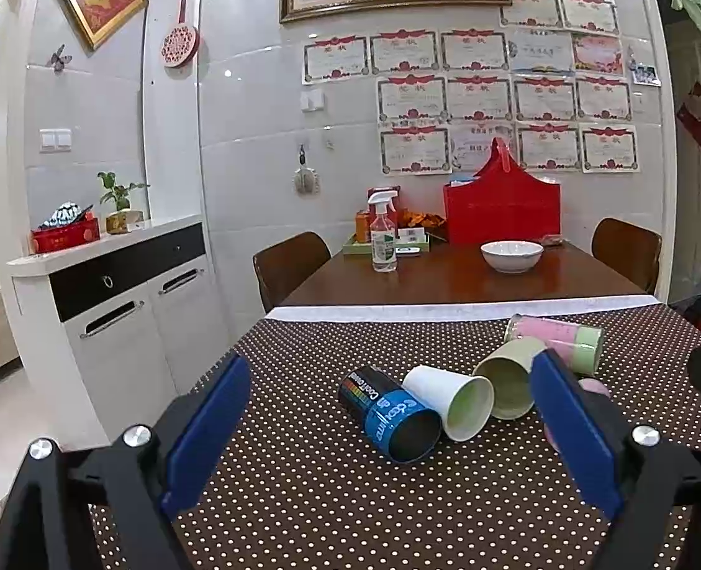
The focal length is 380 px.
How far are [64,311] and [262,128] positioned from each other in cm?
108.9

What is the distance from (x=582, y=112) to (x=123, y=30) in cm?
215.0

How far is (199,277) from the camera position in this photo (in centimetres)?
166.9

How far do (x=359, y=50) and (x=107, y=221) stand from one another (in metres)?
1.213

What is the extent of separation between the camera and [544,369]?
0.328 ft

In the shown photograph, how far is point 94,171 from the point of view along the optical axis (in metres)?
1.341

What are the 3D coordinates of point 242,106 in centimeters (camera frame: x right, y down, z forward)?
(-49.5, -77.4, 151.5)

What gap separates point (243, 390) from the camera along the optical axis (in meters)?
0.111

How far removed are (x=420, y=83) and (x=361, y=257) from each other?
73.9 cm

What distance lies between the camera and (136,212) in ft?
4.210

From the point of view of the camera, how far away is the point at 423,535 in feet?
0.881

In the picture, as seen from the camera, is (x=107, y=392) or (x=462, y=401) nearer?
(x=462, y=401)

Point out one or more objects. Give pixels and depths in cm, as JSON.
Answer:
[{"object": "white cup", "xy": [451, 399], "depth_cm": 36.0}, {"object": "olive cup", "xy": [507, 384], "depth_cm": 41.4}, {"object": "white cabinet", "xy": [125, 285], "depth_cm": 120.2}, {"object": "pink-and-green cup", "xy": [560, 339], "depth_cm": 44.5}]

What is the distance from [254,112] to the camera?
1511 millimetres

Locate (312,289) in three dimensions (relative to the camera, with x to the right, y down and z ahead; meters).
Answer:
(-0.095, 0.011, 0.961)

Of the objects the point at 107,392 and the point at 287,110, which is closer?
the point at 107,392

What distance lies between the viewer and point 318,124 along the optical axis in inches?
57.95

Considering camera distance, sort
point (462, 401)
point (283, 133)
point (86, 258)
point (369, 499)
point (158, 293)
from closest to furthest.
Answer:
point (369, 499) < point (462, 401) < point (86, 258) < point (158, 293) < point (283, 133)
